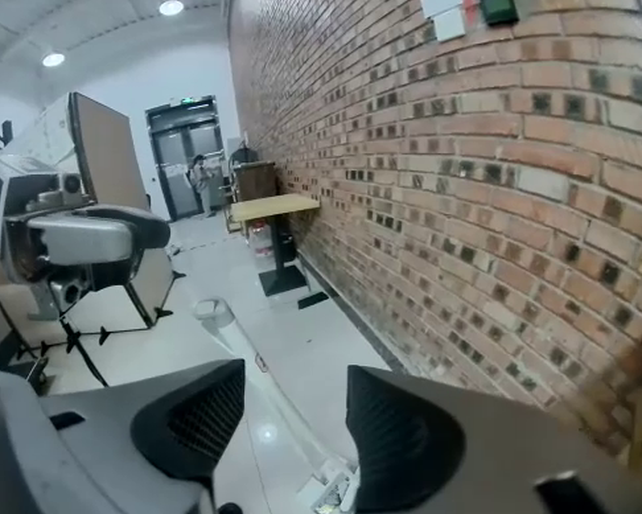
How much deeper does pixel x=291, y=131 sit in the image than pixel x=473, y=246?
1.02 m
How much deeper does the small table at x=271, y=209 sit in the image than pixel x=311, y=408?
0.52 m
Tell me if pixel x=184, y=286 is beyond 0.9 m from the camera.
yes
Quick one: depth of pixel x=299, y=241?
2.12 m
At what distance from the camera does pixel x=270, y=185 appear?
2.07 m
